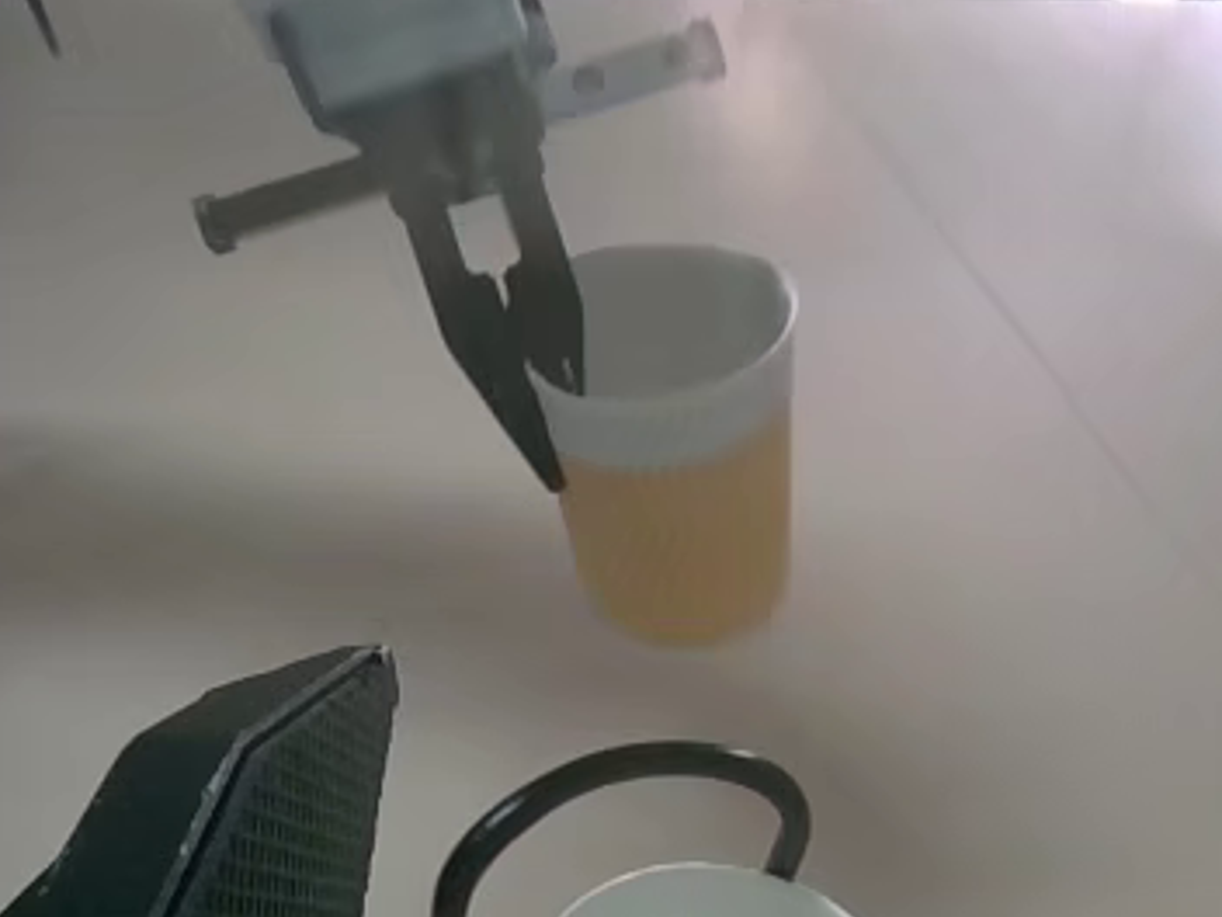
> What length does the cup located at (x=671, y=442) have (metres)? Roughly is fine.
Around 0.10 metres long.
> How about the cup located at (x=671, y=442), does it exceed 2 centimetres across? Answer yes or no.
Yes.
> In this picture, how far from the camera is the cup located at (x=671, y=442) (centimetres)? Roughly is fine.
Its depth is about 30 centimetres.
